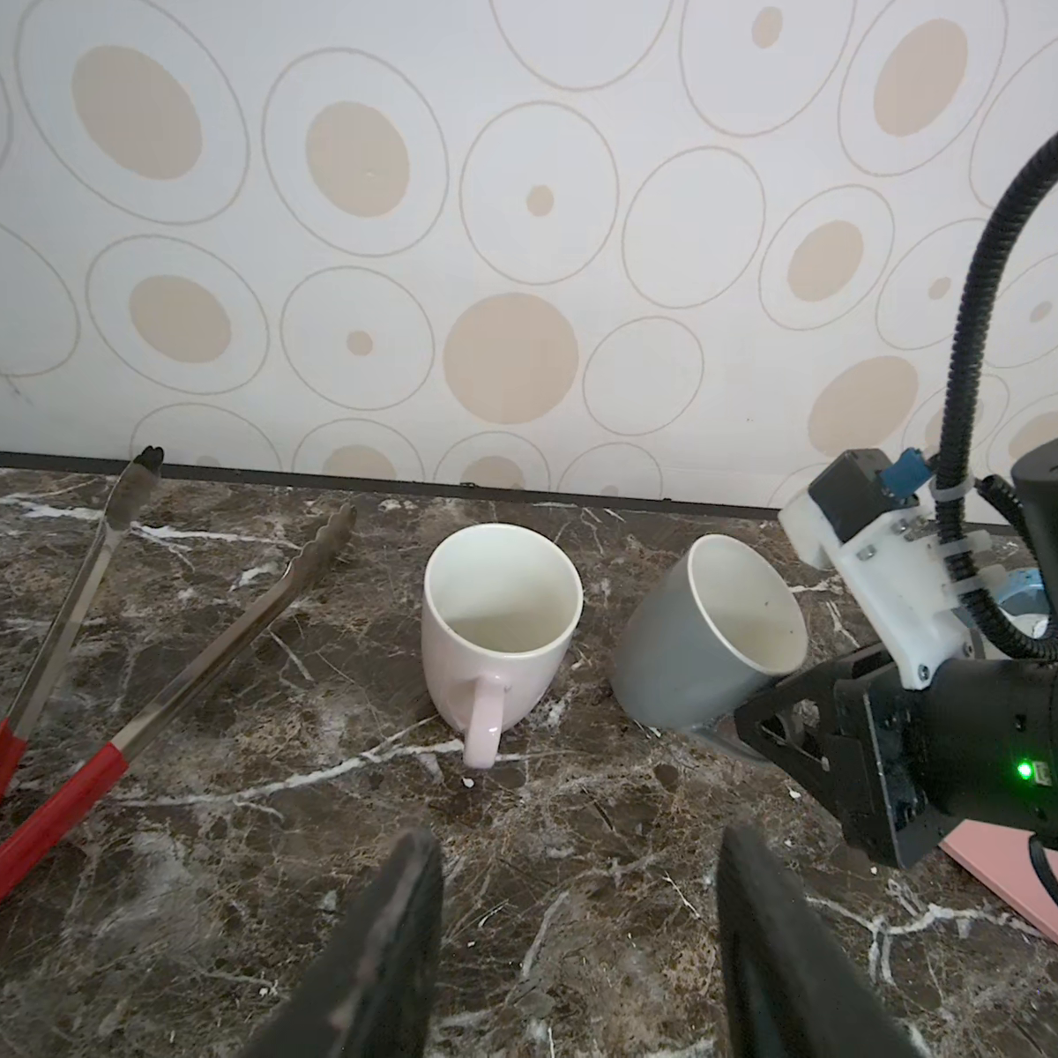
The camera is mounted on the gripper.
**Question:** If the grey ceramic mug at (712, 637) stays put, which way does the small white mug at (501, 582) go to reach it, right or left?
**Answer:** right

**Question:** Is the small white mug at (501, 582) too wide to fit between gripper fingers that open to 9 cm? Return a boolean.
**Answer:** False

